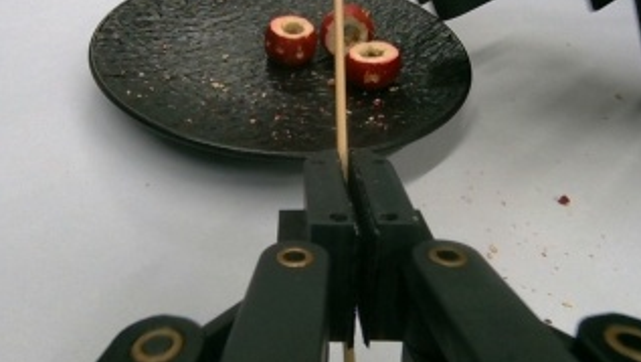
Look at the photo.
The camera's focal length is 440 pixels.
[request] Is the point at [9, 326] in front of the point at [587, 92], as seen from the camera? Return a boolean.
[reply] True
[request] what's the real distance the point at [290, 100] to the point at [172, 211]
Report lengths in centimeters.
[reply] 8.6 centimetres
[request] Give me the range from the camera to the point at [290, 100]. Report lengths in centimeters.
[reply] 22.7 centimetres
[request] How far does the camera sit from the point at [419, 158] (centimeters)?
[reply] 22.0 centimetres
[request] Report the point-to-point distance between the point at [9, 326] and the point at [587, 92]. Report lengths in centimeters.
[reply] 32.2 centimetres
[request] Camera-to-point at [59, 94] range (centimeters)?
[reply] 22.4 centimetres
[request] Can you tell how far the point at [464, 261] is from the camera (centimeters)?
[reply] 7.0 centimetres
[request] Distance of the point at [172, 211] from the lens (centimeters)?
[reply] 17.8 centimetres
